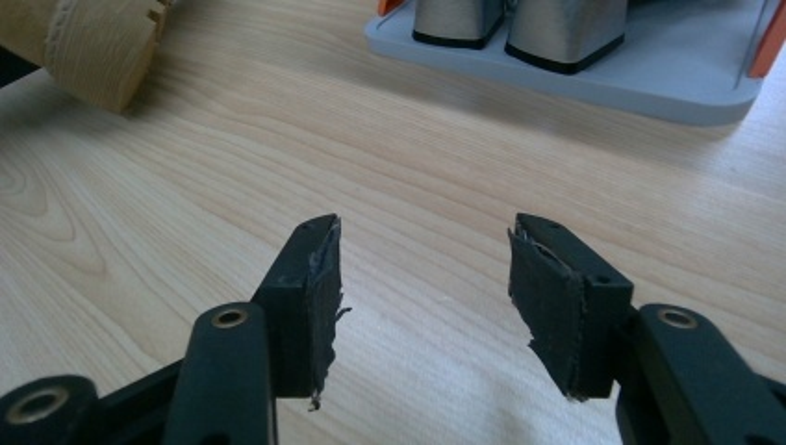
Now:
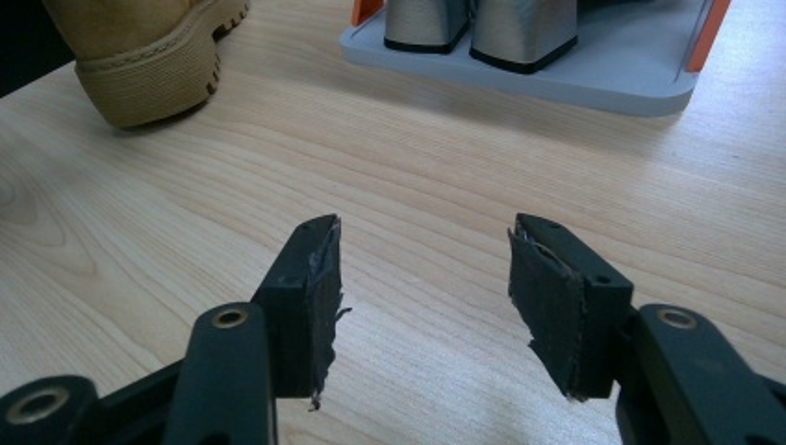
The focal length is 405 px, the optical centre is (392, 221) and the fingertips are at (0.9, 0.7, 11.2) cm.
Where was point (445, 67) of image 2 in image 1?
[478, 64]
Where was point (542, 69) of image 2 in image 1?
[584, 69]
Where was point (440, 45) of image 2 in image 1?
[473, 39]
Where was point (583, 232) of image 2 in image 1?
[629, 253]
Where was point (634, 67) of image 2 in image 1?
[689, 71]
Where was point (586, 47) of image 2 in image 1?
[633, 46]
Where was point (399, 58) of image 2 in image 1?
[428, 52]
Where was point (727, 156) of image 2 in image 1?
out of view
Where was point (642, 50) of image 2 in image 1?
[697, 52]
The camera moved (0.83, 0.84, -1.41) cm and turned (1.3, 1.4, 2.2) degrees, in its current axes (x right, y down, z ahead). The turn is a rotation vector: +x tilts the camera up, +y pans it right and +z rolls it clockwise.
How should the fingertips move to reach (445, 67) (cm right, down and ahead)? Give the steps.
Same point in image 1: (478, 64)
Lens distortion: small
Corrected for the turn = (478, 64) rotated by (-1.3, -1.4, -2.2) degrees = (461, 72)
Parallax in x = 461 − 445 = 16 px
Pixels from centre = 461 − 392 = 69 px
Depth = (focal length × move right − pixels from centre × move ahead) ÷ parallax = (405 × 0.83 − 69 × (-1.41)) ÷ 16 = (336.15 − (-97.29)) ÷ 16 = 433.44 ÷ 16 = 27.1 cm
Right of the camera = (x − centre x) × depth ÷ focal length = (445 − 392) × 27.1 ÷ 405 = 3.5 cm
Down from the camera = (y − centre y) × depth ÷ focal length = (67 − 221) × 27.1 ÷ 405 = -10.3 cm
Offset = (right, down, depth) − fingertips = (3.5, -10.3, 27.1) − (0.9, 0.7, 11.2) = (2.6, -11.0, 15.9) cm
Would the fingertips close on that exact spot? no
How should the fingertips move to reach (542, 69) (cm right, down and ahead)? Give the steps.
Same point in image 1: (584, 69)
Lens distortion: small
Corrected for the turn = (584, 69) rotated by (-1.3, -1.4, -2.2) degrees = (565, 74)
Parallax in x = 565 − 542 = 23 px
Pixels from centre = 565 − 392 = 173 px
Depth = (focal length × move right − pixels from centre × move ahead) ÷ parallax = (405 × 0.83 − 173 × (-1.41)) ÷ 23 = (336.15 − (-243.93)) ÷ 23 = 580.08 ÷ 23 = 25.2 cm
Right of the camera ≈ 9.4 cm
Down from the camera ≈ -9.6 cm
Offset = (right, down, depth) − fingertips = (9.4, -9.6, 25.2) − (0.9, 0.7, 11.2) = (8.5, -10.3, 14.0) cm
Would the fingertips close on that exact spot? no
